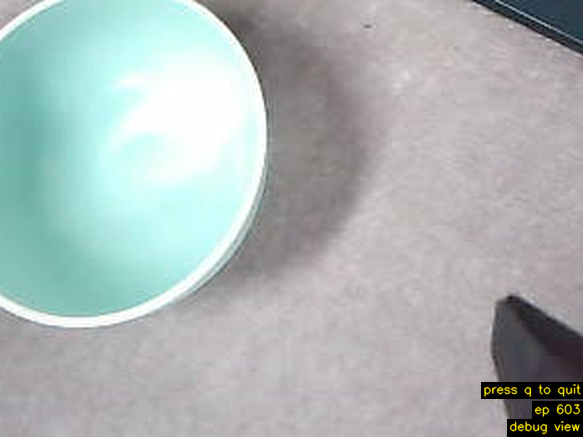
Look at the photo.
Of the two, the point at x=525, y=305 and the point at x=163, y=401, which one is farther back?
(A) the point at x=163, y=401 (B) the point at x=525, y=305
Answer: (A) the point at x=163, y=401
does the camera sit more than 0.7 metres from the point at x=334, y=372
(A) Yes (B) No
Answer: (B) No
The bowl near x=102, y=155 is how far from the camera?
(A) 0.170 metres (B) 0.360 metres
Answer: (B) 0.360 metres
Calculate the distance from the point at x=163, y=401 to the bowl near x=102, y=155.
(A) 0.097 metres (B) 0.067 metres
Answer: (A) 0.097 metres
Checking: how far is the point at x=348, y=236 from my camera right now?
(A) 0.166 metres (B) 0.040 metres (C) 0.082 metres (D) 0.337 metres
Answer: (D) 0.337 metres
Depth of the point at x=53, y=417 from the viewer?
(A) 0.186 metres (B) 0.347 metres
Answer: (B) 0.347 metres
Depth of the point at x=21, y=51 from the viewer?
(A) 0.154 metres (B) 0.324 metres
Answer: (B) 0.324 metres
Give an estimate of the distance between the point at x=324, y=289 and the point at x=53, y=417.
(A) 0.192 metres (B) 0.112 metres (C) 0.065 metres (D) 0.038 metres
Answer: (B) 0.112 metres
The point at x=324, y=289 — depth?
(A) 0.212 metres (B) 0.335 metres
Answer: (B) 0.335 metres
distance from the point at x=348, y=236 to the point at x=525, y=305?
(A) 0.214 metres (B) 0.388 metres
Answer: (A) 0.214 metres
